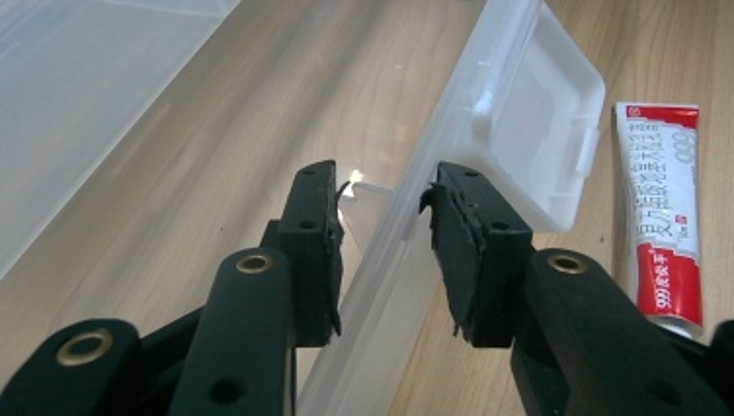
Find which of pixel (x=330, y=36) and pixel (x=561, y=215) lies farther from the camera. pixel (x=330, y=36)
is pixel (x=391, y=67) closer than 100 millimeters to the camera no
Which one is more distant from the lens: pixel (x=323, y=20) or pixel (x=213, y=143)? pixel (x=323, y=20)
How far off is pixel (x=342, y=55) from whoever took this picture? roughly 280 millimeters
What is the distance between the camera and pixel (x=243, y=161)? roughly 247 millimeters
